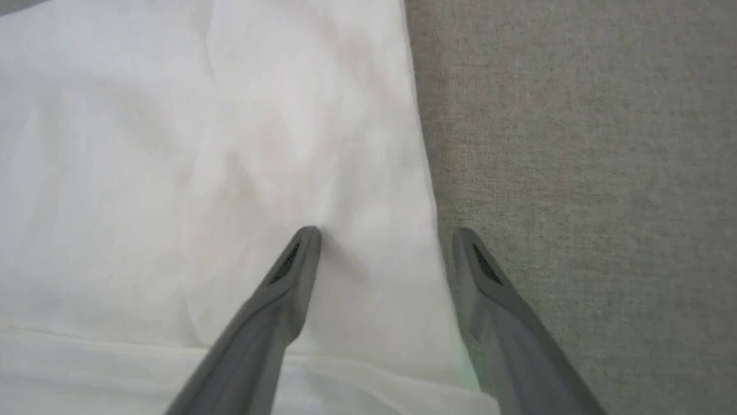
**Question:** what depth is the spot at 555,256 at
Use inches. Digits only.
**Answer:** 4.4

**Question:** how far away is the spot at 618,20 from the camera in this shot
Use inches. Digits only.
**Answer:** 5.3

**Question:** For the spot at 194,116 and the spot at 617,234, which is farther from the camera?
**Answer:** spot at 194,116

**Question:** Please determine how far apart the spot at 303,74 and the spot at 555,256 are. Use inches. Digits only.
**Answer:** 4.3

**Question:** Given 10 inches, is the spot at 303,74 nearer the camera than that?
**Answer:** Yes

